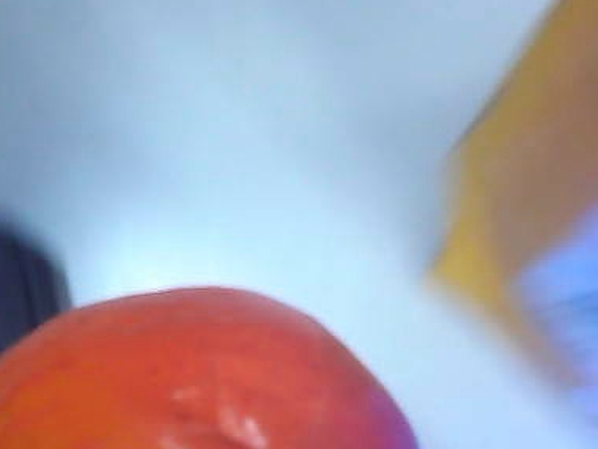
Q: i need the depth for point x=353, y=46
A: Around 29.0 centimetres.
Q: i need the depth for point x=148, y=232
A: Around 27.9 centimetres.
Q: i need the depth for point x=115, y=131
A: Around 28.7 centimetres.
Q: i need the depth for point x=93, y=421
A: Around 8.4 centimetres.
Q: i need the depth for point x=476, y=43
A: Around 28.9 centimetres.
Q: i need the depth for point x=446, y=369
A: Around 26.6 centimetres.
